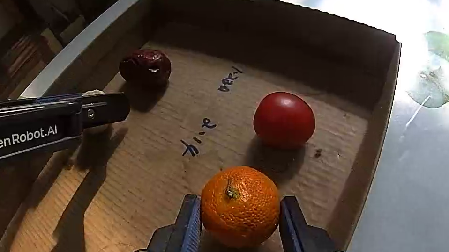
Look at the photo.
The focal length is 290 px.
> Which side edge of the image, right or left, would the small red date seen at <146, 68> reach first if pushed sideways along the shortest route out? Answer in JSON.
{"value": "left"}
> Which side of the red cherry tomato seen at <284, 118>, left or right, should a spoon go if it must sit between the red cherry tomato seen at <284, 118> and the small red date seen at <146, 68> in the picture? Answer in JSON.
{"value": "left"}
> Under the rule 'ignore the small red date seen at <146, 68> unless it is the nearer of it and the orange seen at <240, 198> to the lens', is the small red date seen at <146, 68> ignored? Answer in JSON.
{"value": "yes"}
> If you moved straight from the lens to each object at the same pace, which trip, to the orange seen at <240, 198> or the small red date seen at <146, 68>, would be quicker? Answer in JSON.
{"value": "the orange"}
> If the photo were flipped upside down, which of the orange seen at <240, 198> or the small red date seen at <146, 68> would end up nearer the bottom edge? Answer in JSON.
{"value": "the small red date"}
